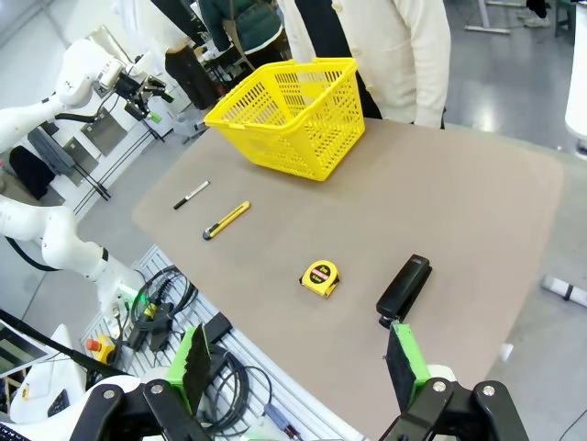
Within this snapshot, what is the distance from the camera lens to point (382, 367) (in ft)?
1.46

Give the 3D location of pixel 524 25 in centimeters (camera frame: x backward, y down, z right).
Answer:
(-229.4, -202.4, 230.9)

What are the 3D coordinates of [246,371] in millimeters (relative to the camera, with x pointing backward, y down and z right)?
(-704, 325, -106)

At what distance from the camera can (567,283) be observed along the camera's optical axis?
990mm

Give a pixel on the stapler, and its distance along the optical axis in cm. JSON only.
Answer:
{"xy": [404, 285], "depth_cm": 46.3}

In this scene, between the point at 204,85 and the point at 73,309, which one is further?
the point at 73,309

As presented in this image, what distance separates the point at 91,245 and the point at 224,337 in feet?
1.72

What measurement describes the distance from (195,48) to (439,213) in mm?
2695

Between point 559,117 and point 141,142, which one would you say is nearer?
point 559,117

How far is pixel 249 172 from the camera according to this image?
0.92 meters

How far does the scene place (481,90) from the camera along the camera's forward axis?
79.81 inches

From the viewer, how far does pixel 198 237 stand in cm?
84.2

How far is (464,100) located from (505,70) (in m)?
0.57

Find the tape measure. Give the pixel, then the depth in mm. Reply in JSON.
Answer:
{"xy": [319, 277], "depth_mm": 569}

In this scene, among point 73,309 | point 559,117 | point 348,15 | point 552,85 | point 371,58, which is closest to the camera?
point 348,15

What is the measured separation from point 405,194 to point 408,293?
0.23m

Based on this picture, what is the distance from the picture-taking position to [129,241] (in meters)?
2.91

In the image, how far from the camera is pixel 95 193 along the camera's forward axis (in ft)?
12.97

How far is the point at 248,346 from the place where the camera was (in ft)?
2.46
